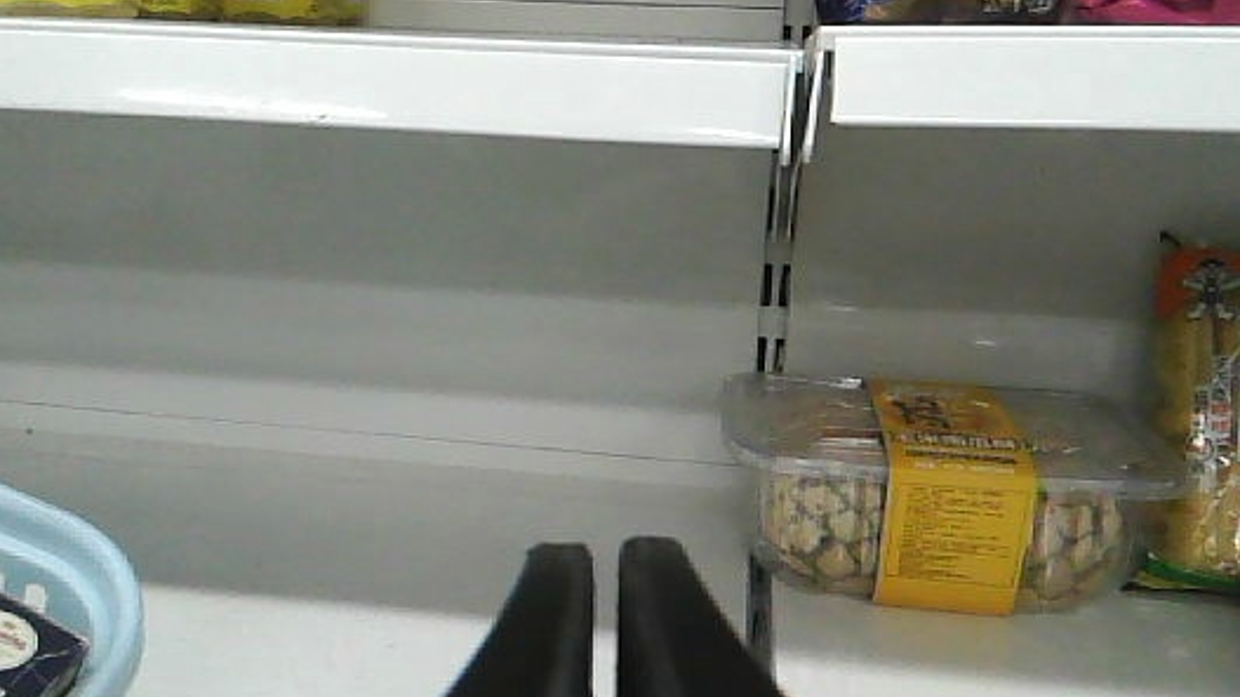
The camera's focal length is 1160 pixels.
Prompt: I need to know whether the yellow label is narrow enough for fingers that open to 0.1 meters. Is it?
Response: Yep.

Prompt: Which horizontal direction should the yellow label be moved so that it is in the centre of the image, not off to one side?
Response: Left.

